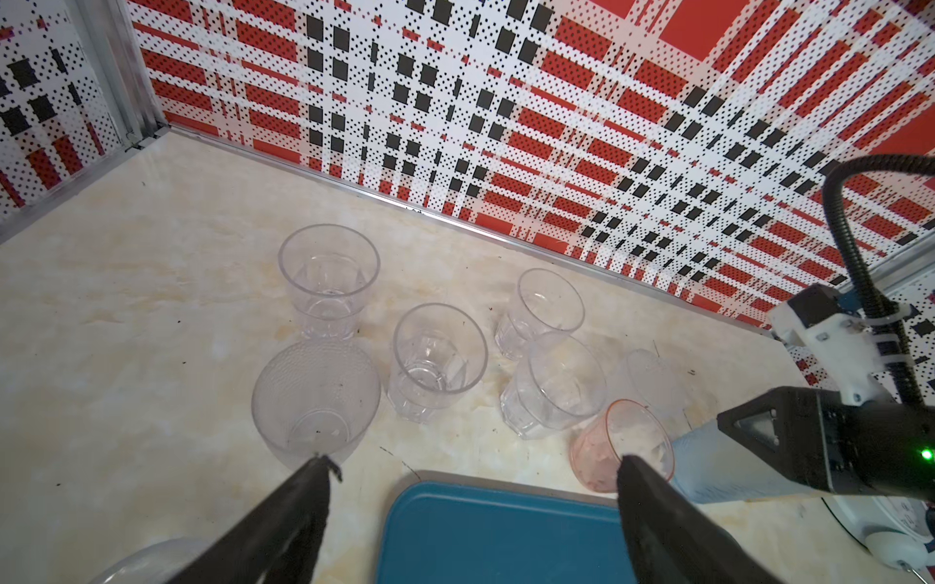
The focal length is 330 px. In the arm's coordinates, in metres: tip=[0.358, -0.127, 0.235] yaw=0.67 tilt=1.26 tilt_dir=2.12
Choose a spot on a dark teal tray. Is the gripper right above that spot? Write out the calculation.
Dark teal tray: at (459, 534)
Spot straight below the gripper: (368, 569)
Error right in the picture ≈ 0.070 m
Error up in the picture ≈ 0.025 m
Picture right, in the arm's axes = (cos(yaw), sin(yaw)) = (cos(0.67), sin(0.67)) = (0.784, 0.621)
Picture up, in the arm's axes = (-sin(yaw), cos(yaw)) = (-0.621, 0.784)
Move = error right × picture right + error up × picture up = 0.070 × (0.784, 0.621) + 0.025 × (-0.621, 0.784) = (0.039, 0.063) m
Target = tip + move = (0.358, -0.127) + (0.039, 0.063) = (0.397, -0.064) m
Length of the move = √(0.039² + 0.063²) = 0.074 m
Lined up (within 0.02 m)? 0.074 ≥ 0.02, so no
